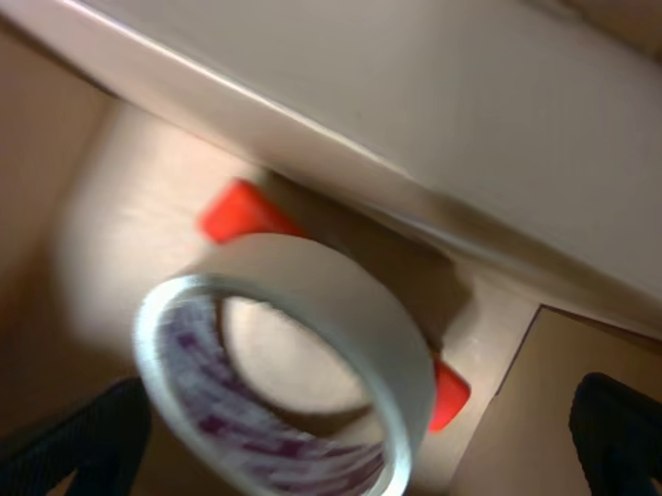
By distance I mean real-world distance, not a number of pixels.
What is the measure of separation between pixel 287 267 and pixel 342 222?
6.0cm

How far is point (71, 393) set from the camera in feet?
0.565

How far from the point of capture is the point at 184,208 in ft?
0.553

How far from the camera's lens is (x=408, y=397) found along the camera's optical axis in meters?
0.111

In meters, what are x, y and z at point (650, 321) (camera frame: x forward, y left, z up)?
(0.092, -0.069, -0.016)

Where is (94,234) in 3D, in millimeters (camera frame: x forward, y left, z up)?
(169, 86, 5)

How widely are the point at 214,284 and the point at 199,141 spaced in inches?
2.97

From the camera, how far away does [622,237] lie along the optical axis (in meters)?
0.085

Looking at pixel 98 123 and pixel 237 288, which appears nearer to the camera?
pixel 237 288

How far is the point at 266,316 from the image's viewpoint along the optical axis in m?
0.171

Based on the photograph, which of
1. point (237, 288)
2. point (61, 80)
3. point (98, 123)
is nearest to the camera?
point (237, 288)

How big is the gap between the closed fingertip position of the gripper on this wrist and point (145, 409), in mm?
46

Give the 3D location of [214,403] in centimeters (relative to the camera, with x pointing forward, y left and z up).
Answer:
(16.3, 4.1, -5.6)

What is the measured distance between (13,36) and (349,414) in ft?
0.520

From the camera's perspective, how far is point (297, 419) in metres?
0.175

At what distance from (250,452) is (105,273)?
0.276 feet

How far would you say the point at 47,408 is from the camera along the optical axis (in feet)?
0.565

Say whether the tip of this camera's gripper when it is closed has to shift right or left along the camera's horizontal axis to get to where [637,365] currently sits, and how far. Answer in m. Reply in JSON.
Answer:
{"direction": "right", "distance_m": 0.075}

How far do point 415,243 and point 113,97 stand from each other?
0.402 ft

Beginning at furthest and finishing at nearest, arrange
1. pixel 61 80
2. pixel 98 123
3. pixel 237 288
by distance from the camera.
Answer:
pixel 98 123 → pixel 61 80 → pixel 237 288

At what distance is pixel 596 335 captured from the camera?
0.431ft

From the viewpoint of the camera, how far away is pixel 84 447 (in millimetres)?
78

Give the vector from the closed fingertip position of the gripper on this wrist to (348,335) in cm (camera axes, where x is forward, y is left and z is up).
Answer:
(1.0, 0.1, 1.4)

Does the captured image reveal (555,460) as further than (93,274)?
No

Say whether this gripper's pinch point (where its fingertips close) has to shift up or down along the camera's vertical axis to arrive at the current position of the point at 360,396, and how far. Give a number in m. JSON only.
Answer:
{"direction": "down", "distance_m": 0.023}

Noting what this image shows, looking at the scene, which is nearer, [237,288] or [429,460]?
[237,288]
